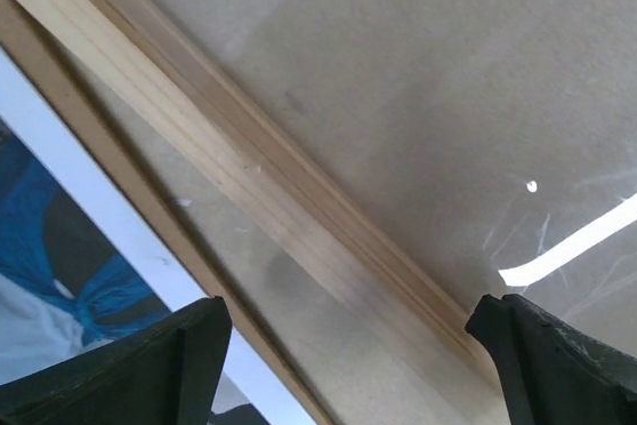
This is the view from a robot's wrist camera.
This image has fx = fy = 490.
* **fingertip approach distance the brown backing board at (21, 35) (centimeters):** 5.9
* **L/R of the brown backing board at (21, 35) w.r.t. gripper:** left
